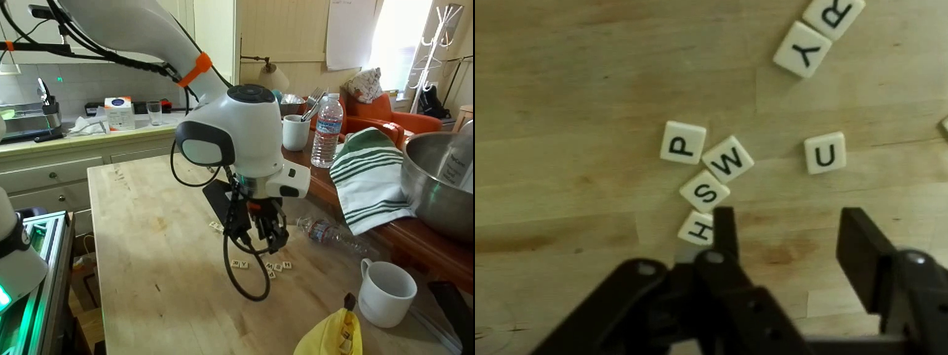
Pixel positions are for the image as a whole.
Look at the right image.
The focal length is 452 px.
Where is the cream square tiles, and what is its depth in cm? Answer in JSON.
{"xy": [826, 153], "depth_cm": 21.7}
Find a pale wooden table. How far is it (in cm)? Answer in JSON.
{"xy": [553, 59], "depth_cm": 18.7}
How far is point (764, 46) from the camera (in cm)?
19.1
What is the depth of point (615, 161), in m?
0.21
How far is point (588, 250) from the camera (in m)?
0.24
